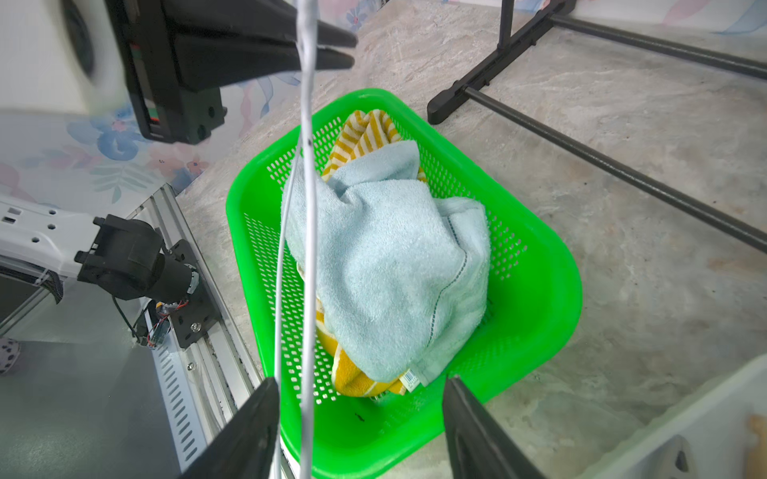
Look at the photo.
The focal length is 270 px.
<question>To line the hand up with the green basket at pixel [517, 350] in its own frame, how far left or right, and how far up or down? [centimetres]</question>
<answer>right: 11 centimeters, down: 6 centimeters</answer>
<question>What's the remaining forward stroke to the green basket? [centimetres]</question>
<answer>8 centimeters</answer>
